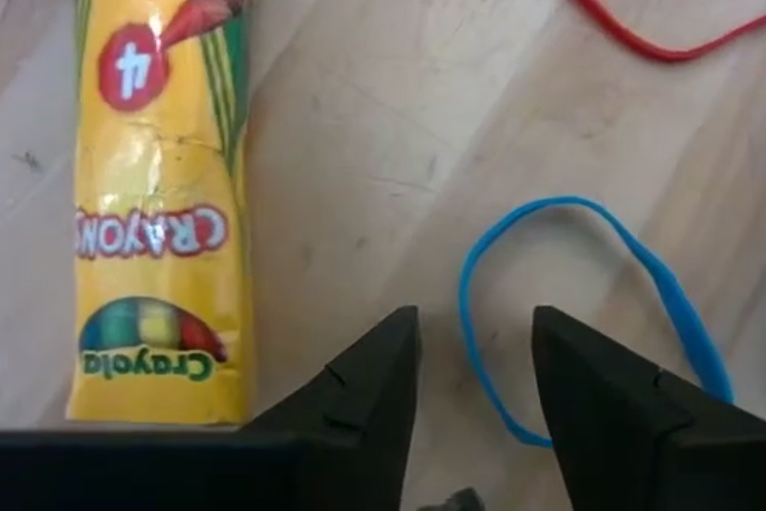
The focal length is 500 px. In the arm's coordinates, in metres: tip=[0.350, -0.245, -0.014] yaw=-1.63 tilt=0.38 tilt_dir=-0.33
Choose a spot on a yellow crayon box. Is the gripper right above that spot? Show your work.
Yellow crayon box: at (161, 234)
Where the gripper would land: (479, 324)
Gap right in the picture ≈ -0.056 m
Gap up in the picture ≈ 0.019 m
Picture right, in the arm's axes = (cos(yaw), sin(yaw)) = (cos(-1.63), sin(-1.63)) = (-0.059, -0.998)
Picture up, in the arm's axes = (-sin(yaw), cos(yaw)) = (0.998, -0.059)
Move = gap right * picture right + gap up * picture up = -0.056 * (-0.059, -0.998) + 0.019 * (0.998, -0.059) = (0.022, 0.055) m
Goal = tip + move = (0.350, -0.245) + (0.022, 0.055) = (0.372, -0.190) m
Distance to move = sqrt(0.022^2 + 0.055^2) = 0.059 m
Lined up (within 0.02 m)? 0.059 >= 0.02, so no
